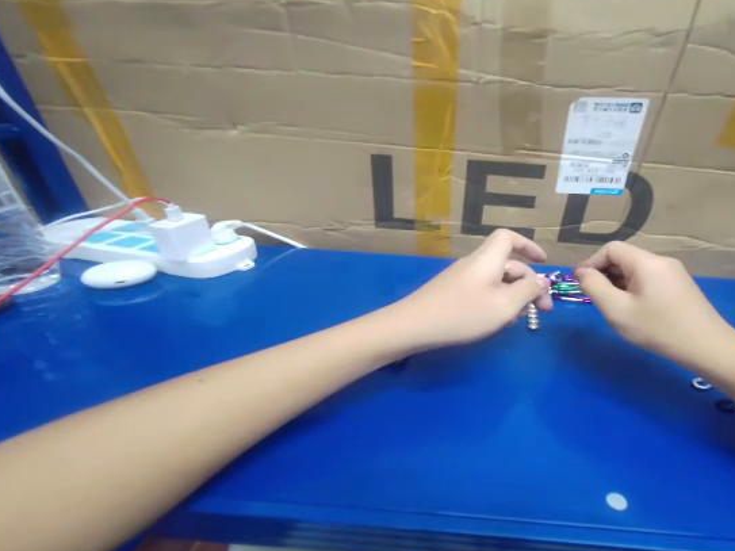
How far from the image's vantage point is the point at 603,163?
419 mm

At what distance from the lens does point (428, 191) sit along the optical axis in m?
0.509

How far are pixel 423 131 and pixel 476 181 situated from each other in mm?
91

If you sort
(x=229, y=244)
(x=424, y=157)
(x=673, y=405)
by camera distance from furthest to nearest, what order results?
1. (x=229, y=244)
2. (x=424, y=157)
3. (x=673, y=405)

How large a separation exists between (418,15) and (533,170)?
0.218m

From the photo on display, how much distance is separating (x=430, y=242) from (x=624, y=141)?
0.271 metres

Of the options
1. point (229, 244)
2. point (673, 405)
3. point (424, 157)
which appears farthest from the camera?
point (229, 244)

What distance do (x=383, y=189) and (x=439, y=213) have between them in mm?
76

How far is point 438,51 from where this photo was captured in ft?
1.318

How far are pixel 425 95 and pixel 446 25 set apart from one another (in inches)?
3.08

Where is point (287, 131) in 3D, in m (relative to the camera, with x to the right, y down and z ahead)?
(-0.084, -0.212, 0.509)

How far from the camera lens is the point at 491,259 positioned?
0.280 m

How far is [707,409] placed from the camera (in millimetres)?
268

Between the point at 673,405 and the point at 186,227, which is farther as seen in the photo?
the point at 186,227

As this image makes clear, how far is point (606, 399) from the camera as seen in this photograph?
0.285 m

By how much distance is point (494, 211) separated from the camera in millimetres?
500

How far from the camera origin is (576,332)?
14.38 inches

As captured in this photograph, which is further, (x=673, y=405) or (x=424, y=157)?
(x=424, y=157)

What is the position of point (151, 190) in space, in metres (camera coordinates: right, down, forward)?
(-0.255, -0.139, 0.603)

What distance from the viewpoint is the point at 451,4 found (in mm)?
375

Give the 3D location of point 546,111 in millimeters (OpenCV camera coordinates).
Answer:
(180, -223, 405)

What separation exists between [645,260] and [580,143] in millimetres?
243
